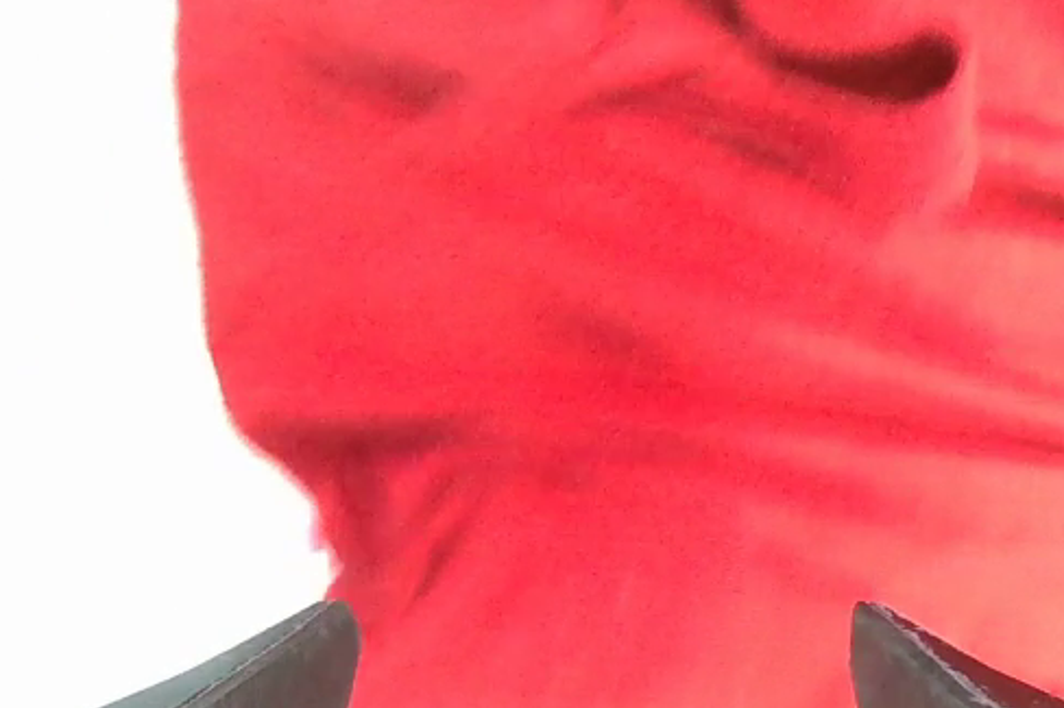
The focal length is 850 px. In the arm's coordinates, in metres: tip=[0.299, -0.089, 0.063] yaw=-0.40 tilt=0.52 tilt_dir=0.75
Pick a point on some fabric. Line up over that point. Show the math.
Fabric: pixel (683, 301)
Where the gripper would land: (557, 508)
Error right in the image ≈ 0.028 m
Error up in the image ≈ 0.046 m
Image right, in the arm's axes = (cos(yaw), sin(yaw)) = (cos(-0.40), sin(-0.40)) = (0.921, -0.389)
Image up, in the arm's axes = (-sin(yaw), cos(yaw)) = (0.389, 0.921)
Move = error right * image right + error up * image up = 0.028 * (0.921, -0.389) + 0.046 * (0.389, 0.921) = (0.044, 0.031) m
Goal = tip + move = (0.299, -0.089) + (0.044, 0.031) = (0.343, -0.058) m
Distance to move = sqrt(0.044^2 + 0.031^2) = 0.054 m
Already lined up (within 0.02 m)? 0.054 >= 0.02, so no
